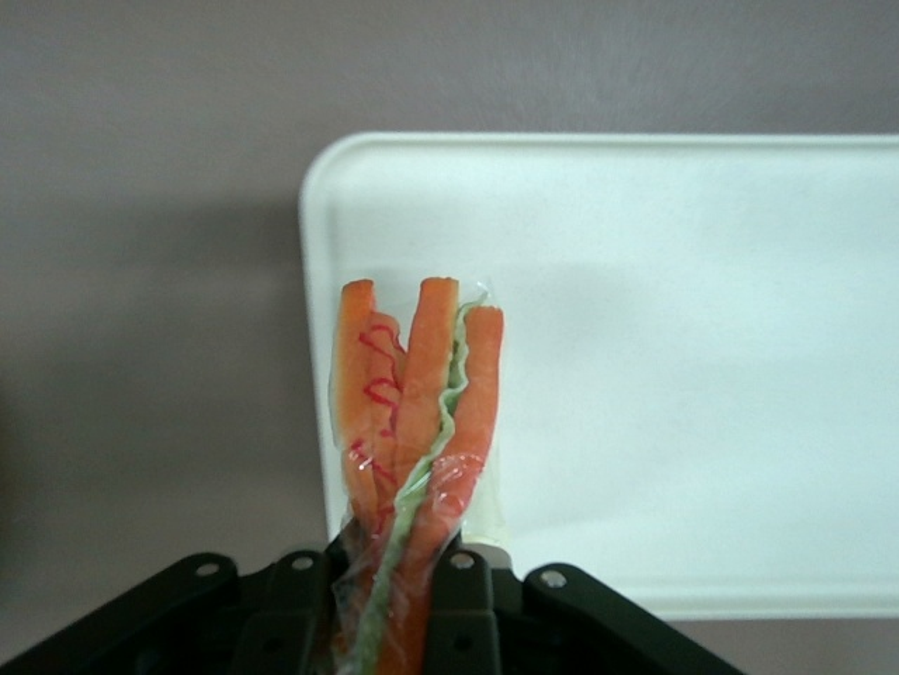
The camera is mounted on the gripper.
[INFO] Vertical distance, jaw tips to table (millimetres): 120
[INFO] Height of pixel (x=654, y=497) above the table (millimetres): 0
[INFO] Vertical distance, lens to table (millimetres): 258
